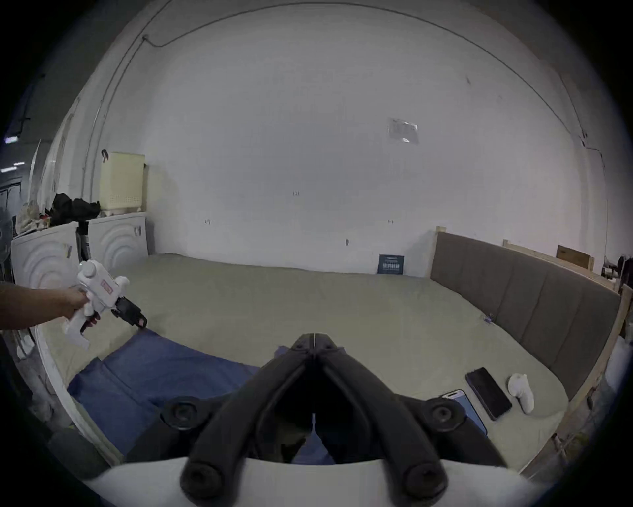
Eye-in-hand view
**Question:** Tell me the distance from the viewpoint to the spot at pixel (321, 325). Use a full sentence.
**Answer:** The camera sees the spot at pixel (321, 325) at a depth of 57.3 centimeters.

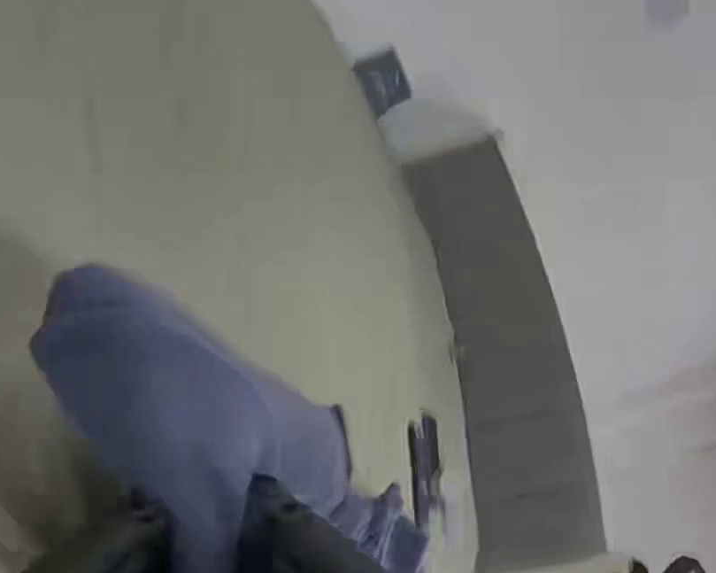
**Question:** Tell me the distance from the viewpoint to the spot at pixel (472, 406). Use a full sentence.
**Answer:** The camera sees the spot at pixel (472, 406) at a depth of 111.9 centimeters.

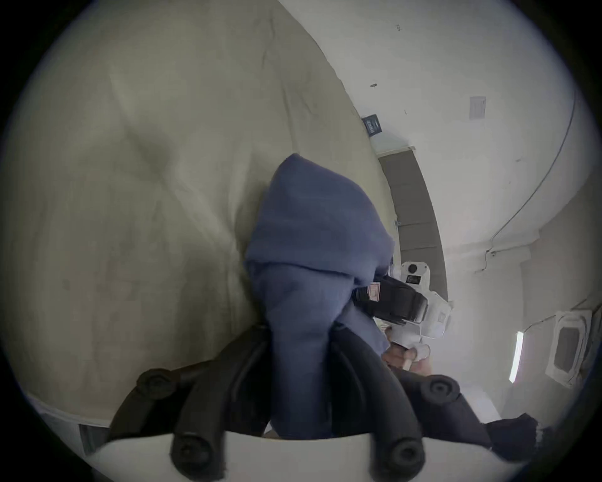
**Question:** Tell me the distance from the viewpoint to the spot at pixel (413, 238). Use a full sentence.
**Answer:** The camera sees the spot at pixel (413, 238) at a depth of 93.6 centimeters.

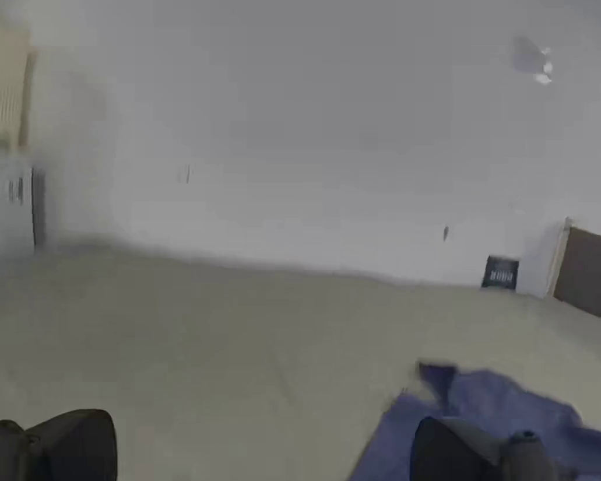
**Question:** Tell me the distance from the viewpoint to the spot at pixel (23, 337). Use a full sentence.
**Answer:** The camera sees the spot at pixel (23, 337) at a depth of 42.6 centimeters.

